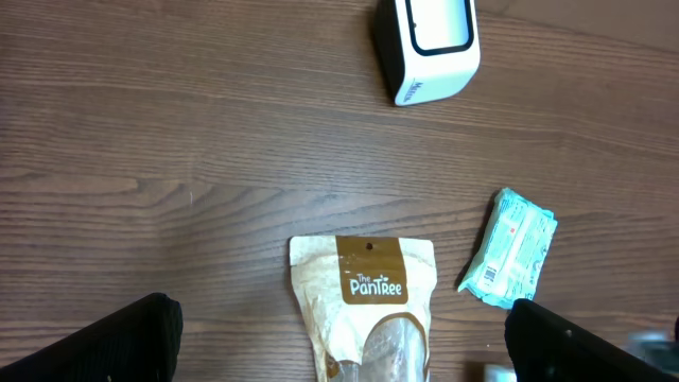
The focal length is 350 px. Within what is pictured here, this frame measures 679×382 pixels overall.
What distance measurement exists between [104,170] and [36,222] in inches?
2.61

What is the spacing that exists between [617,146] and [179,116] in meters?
0.55

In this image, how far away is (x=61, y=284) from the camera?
285 millimetres

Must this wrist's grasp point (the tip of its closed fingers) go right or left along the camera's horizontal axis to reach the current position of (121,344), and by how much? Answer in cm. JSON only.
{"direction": "left", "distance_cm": 4.6}

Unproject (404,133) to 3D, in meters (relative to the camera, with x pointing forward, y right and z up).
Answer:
(0.387, 0.071, 0.066)

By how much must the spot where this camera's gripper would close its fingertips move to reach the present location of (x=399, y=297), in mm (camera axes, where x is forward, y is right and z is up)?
(228, 56, -65)

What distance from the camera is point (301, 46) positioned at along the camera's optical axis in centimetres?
37.5

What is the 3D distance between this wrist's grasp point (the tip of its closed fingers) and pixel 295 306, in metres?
0.25

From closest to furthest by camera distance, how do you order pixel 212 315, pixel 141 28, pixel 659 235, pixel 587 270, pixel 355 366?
pixel 355 366 < pixel 212 315 < pixel 141 28 < pixel 587 270 < pixel 659 235

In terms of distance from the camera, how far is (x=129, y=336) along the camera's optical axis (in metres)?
0.08

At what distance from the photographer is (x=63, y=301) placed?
0.28 m

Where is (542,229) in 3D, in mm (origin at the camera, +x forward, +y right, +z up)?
(373, 219, -41)

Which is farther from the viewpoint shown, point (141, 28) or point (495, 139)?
point (495, 139)

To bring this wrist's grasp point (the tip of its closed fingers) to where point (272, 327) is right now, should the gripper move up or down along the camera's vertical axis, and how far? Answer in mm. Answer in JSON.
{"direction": "down", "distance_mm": 91}

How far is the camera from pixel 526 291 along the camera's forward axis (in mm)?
359

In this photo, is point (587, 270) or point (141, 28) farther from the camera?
point (587, 270)

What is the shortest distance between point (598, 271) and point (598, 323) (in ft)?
0.20

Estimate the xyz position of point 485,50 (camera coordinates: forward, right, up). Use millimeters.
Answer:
(434, 183, 180)

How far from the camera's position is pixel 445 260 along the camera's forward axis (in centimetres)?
37.1

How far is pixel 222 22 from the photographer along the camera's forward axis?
0.36 meters

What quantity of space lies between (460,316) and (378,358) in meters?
0.11

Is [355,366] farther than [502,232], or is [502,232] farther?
[502,232]

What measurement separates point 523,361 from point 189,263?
290 mm

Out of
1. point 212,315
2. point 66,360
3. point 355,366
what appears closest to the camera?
point 66,360

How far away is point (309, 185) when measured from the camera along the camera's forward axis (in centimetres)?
35.0

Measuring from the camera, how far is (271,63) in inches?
14.31
